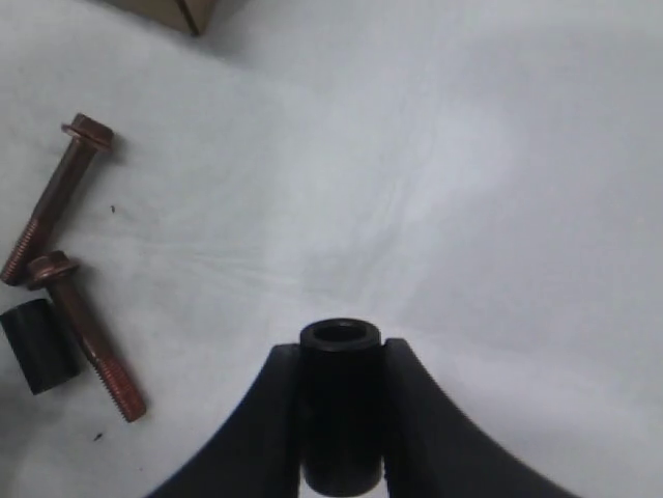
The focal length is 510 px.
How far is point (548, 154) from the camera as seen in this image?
221 millimetres

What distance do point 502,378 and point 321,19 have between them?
0.17m

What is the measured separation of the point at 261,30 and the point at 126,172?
83mm

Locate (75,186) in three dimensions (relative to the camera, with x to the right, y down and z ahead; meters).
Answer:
(-0.107, -0.017, 0.211)

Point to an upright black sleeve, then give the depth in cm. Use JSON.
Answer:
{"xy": [341, 405], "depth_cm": 10.2}

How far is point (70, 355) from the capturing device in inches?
8.21

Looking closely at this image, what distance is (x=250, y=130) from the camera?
0.715ft

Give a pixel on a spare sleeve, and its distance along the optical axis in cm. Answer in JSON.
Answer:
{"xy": [35, 341], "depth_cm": 19.8}

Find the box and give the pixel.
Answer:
(186, 9)

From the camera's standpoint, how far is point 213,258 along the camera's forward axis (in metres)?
0.21

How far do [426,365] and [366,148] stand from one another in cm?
9.6

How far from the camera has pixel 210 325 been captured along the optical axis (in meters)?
0.21

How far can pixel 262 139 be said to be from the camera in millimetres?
218

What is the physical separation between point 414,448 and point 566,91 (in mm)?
193

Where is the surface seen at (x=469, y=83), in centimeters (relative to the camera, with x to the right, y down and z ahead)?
(5.8, -6.2, 22.1)

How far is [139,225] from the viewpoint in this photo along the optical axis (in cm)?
21.4

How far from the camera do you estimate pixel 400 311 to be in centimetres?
21.7
